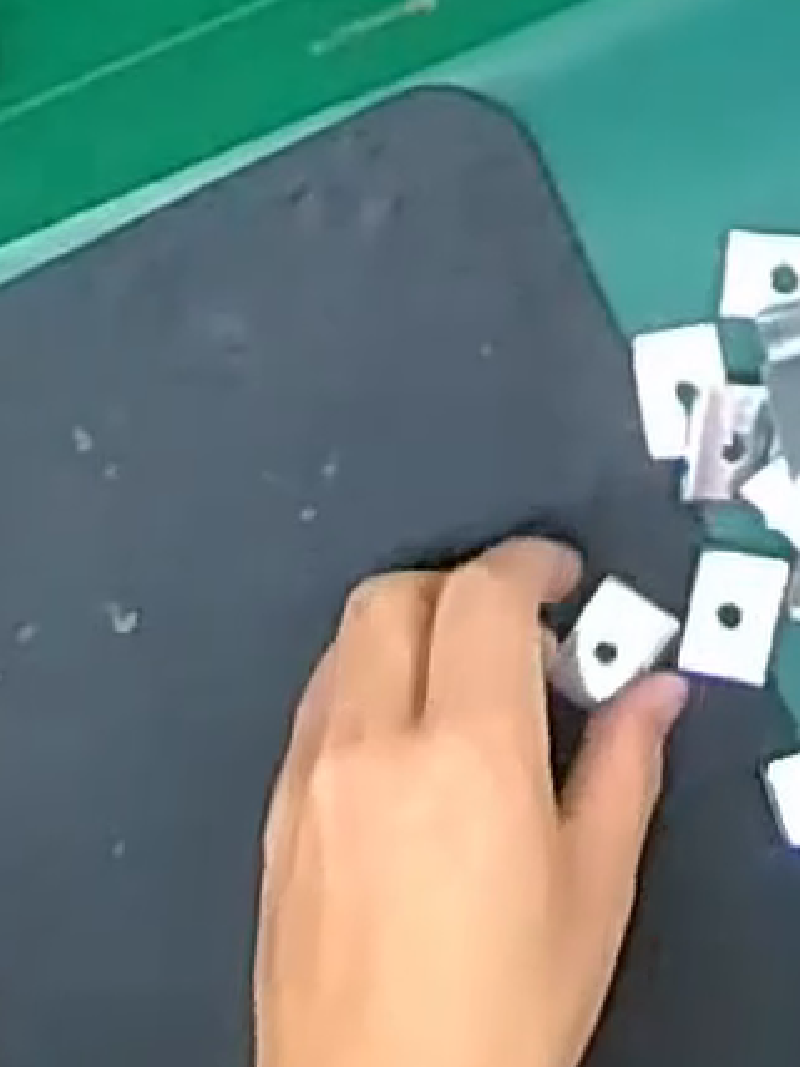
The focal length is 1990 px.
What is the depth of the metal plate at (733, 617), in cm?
45.1
